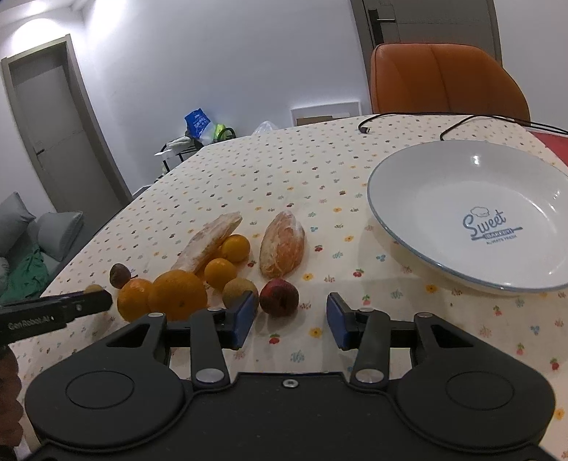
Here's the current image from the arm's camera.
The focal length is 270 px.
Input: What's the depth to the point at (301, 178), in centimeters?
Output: Approx. 32.9 cm.
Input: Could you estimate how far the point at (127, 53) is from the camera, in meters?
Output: Approx. 1.655 m.
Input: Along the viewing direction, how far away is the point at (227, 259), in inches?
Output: Approx. 8.6 in.
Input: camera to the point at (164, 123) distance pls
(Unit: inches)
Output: Approx. 79.1 in.
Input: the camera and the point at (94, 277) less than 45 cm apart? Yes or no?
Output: Yes.
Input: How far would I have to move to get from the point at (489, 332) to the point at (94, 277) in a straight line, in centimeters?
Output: Approx. 38.2 cm.
